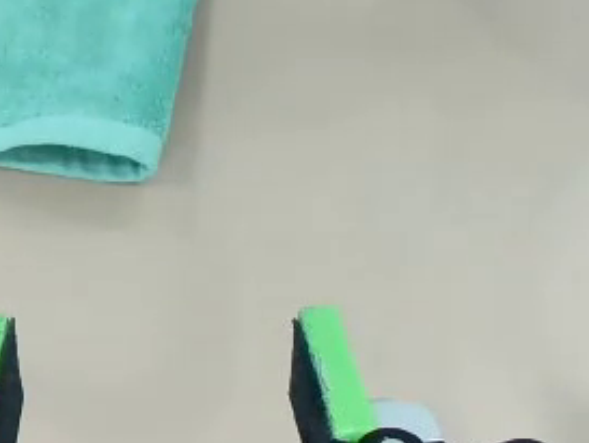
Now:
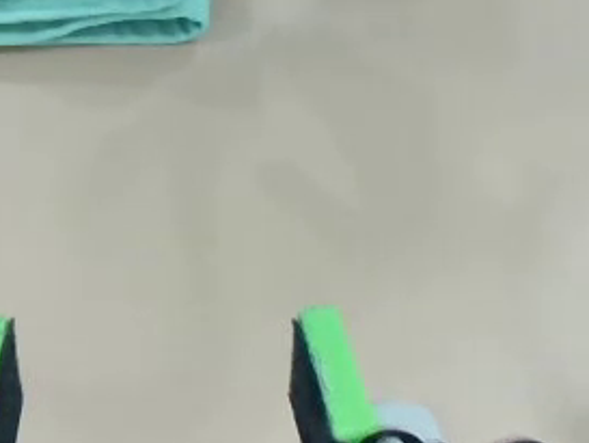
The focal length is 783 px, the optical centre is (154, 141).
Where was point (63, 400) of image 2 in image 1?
[62, 402]
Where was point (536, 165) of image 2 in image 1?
[537, 164]
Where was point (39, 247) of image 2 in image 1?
[38, 247]
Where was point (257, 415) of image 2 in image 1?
[257, 417]
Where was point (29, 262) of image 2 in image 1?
[27, 262]
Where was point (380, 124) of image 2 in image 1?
[381, 123]
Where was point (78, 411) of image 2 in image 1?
[77, 412]
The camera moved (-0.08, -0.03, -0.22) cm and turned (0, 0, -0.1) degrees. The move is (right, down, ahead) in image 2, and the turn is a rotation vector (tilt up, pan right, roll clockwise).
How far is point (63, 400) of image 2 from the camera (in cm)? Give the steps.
Same point in image 1: (62, 402)
Lens distortion: too large to triangulate
Depth by eye ≈ 35.2 cm
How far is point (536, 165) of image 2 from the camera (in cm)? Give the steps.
Same point in image 1: (537, 164)
Lens distortion: too large to triangulate
Depth by eye ≈ 40.1 cm
